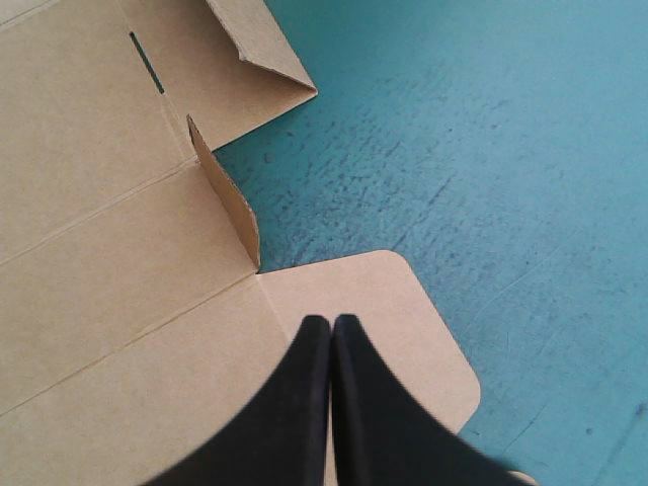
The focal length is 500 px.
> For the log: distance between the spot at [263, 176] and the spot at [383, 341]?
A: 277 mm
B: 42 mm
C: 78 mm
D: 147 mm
D
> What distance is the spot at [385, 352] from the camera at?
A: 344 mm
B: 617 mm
A
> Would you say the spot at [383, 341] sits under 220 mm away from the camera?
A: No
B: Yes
A
